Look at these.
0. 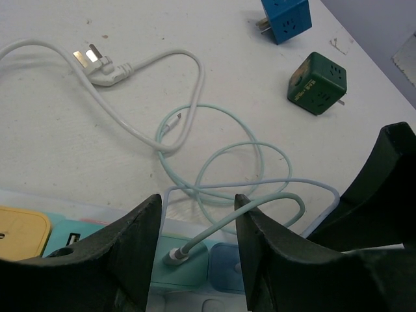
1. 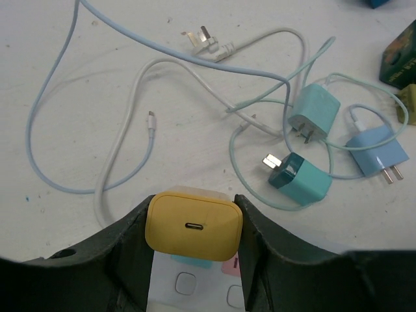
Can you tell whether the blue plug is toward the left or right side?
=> Right.
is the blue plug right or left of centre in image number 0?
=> Right.
